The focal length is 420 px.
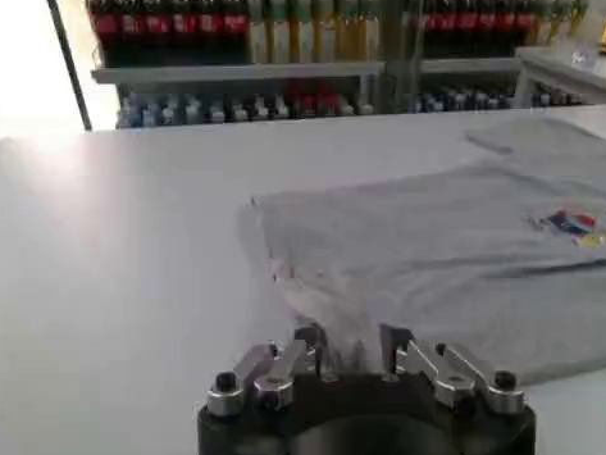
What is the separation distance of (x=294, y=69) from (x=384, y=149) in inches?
33.92

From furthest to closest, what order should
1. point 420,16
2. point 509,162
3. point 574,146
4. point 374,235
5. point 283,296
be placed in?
point 420,16 → point 574,146 → point 509,162 → point 374,235 → point 283,296

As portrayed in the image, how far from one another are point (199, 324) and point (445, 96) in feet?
4.83

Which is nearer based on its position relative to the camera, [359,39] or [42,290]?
[42,290]

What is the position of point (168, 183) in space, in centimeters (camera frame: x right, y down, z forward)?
(-15.0, -4.9, 48.2)

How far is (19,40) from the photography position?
1768mm

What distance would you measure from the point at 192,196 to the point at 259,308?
19.4 cm

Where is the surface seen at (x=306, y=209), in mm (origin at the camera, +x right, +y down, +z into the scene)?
(5, -18, 429)

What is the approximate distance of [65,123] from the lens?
6.421 feet

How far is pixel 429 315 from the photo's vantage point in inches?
11.79

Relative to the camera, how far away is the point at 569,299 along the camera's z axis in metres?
0.31

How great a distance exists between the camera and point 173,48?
128.2 centimetres

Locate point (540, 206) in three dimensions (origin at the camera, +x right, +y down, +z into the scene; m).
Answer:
(0.248, -0.021, 0.426)

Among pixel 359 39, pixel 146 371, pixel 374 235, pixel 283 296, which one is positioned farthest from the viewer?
pixel 359 39

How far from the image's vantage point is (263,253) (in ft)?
1.21

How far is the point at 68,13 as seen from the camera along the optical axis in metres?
1.63

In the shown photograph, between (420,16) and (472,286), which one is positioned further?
(420,16)

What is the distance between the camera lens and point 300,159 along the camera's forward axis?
53.9 centimetres

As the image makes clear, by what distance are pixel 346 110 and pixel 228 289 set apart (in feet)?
3.96

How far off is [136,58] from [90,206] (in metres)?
1.01

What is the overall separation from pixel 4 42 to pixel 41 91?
20.7 cm

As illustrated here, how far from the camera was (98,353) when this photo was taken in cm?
27.8
